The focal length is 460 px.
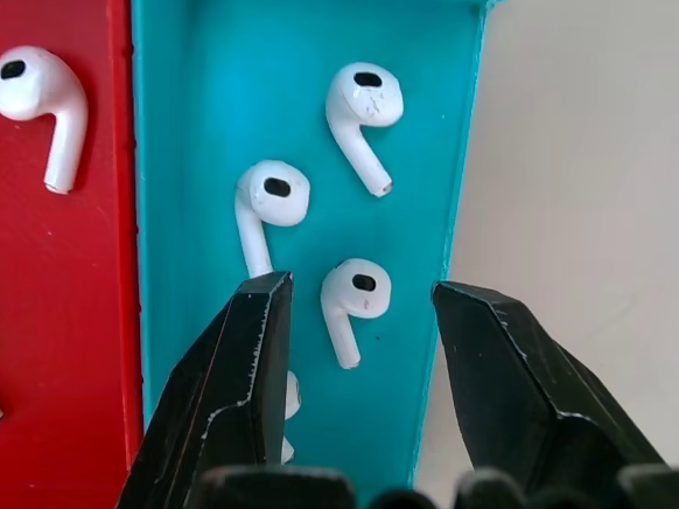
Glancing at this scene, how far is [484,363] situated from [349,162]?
2.48 inches

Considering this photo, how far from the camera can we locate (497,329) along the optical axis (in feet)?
0.243

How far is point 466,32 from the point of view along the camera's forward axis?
0.114 m

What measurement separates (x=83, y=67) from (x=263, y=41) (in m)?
0.042

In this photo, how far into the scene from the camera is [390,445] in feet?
0.456

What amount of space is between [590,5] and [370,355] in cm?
10.7

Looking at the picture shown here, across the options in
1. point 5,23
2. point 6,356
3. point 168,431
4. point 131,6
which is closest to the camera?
point 168,431

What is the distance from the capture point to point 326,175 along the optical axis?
12.0 centimetres

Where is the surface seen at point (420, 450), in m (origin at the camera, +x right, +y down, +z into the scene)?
(0.025, 0.060, 0.141)

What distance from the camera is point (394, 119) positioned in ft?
0.366

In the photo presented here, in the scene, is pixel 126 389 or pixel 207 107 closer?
pixel 126 389

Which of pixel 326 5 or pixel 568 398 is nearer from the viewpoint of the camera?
pixel 568 398

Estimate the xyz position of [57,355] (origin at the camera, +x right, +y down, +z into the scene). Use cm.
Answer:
(-7.6, 2.7, 12.3)

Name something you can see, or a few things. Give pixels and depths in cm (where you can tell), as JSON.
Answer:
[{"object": "blue tray", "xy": [196, 78]}, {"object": "earbud", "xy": [350, 292], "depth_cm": 12.0}]

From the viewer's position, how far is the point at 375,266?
0.401 ft

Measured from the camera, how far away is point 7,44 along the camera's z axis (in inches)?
4.05

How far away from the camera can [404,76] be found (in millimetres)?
116
